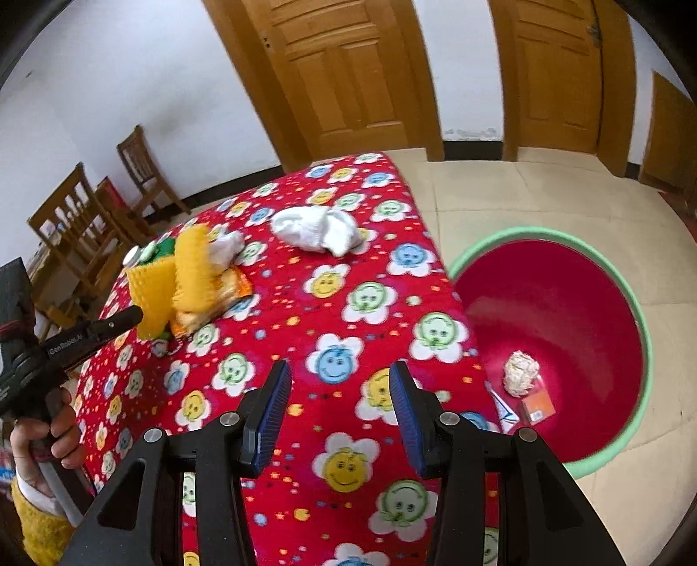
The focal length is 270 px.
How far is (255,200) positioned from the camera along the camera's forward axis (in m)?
0.37

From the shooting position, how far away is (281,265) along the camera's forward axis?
26.4 cm

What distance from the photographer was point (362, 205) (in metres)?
0.28

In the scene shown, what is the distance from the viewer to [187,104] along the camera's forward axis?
3.835 ft

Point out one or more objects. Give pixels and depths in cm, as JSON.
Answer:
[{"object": "white crumpled cloth", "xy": [318, 229], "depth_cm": 22.6}, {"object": "basin", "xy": [566, 314], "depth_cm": 25.9}]

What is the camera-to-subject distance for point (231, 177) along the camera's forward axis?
1.67 metres

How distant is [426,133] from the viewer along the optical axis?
1196mm

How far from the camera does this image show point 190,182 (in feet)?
5.66

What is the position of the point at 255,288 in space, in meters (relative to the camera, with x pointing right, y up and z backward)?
(-0.085, 0.009, -0.254)

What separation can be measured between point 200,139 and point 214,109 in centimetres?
27.9

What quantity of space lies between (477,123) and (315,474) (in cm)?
155.8

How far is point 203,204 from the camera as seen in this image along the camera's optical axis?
74.67 inches

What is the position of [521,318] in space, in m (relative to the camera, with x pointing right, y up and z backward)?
(0.253, -0.029, -0.320)

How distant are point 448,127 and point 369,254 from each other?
4.457 ft

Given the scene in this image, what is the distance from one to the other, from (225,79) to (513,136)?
163.4cm

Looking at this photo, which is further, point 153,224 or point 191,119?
point 153,224

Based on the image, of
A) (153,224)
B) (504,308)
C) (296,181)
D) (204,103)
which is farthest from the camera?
(153,224)

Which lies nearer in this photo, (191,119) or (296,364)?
(296,364)
